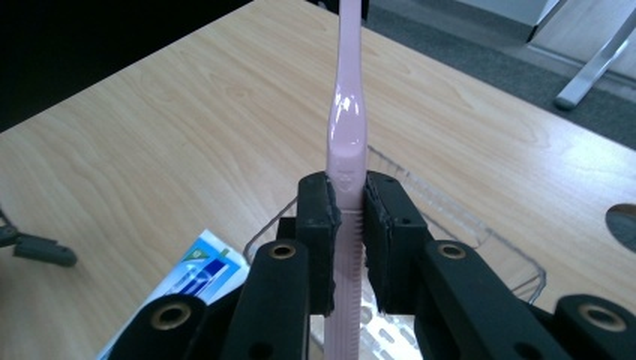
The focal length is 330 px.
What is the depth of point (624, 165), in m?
0.301
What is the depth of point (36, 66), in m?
0.570
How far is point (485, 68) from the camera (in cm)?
127.7
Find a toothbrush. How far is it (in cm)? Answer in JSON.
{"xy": [347, 116], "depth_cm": 9.2}
